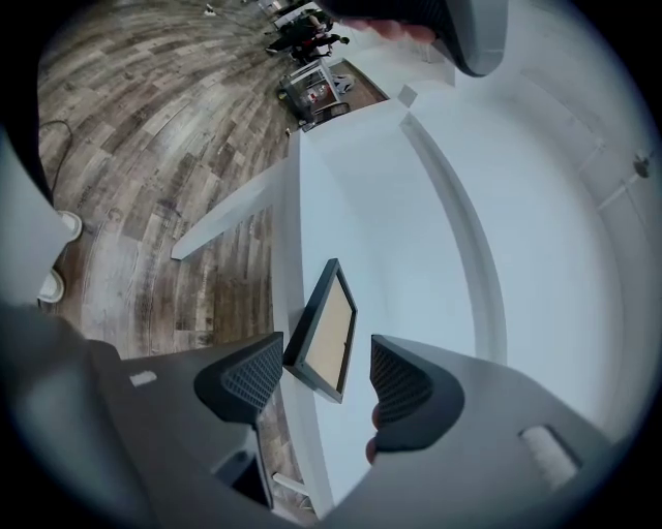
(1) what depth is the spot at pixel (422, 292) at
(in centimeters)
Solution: 91.2 centimeters
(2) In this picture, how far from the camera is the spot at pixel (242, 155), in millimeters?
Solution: 1002 millimeters
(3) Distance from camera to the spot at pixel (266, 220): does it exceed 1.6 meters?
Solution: no
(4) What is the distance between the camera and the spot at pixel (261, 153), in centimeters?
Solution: 120.2 centimeters
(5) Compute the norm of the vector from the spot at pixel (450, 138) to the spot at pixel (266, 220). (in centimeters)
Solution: 174.5 centimeters
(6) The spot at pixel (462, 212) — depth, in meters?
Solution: 0.892 meters
